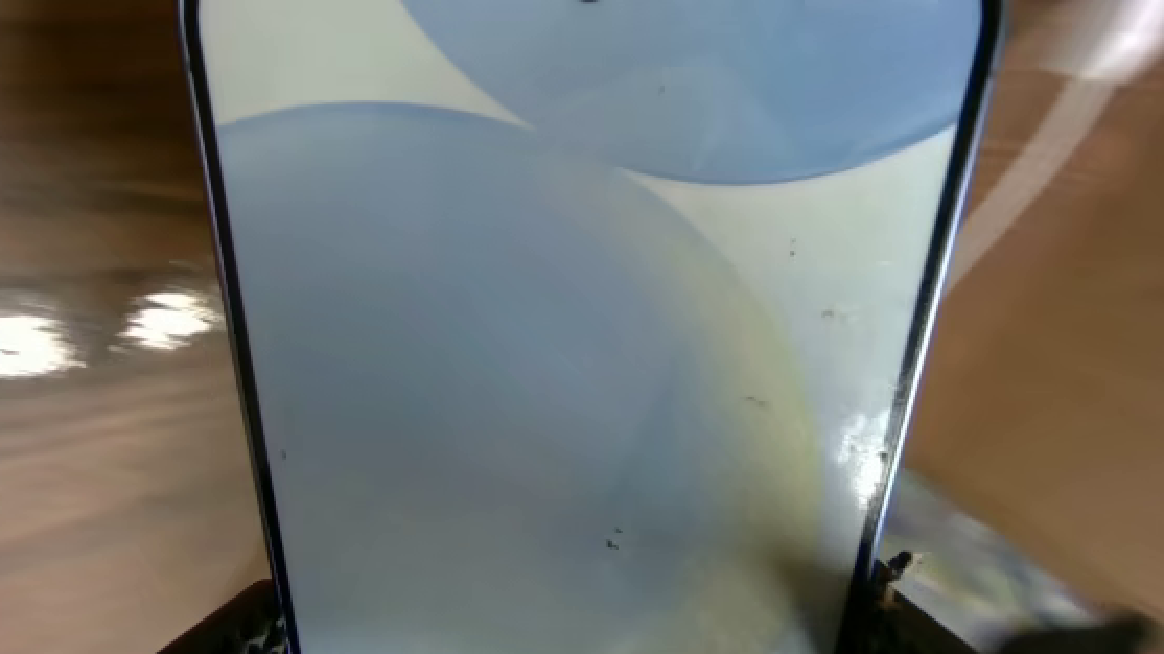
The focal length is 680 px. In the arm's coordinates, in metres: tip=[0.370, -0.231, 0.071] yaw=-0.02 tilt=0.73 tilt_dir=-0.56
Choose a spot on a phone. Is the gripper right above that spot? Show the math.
Phone: at (586, 209)
Going straight down, the gripper lands at: (532, 617)
Offset right in the image ≈ 0.015 m
Offset up in the image ≈ 0.054 m
Image right, in the arm's axes = (cos(yaw), sin(yaw)) = (cos(-0.02), sin(-0.02)) = (1.000, -0.020)
Image up, in the arm's axes = (-sin(yaw), cos(yaw)) = (0.020, 1.000)
Move = offset right × image right + offset up × image up = 0.015 × (1.000, -0.020) + 0.054 × (0.020, 1.000) = (0.016, 0.054) m
New position = tip + move = (0.370, -0.231) + (0.016, 0.054) = (0.386, -0.177) m
Distance to move = √(0.016² + 0.054²) = 0.056 m
Lined up (within 0.02 m)? 0.056 ≥ 0.02, so no
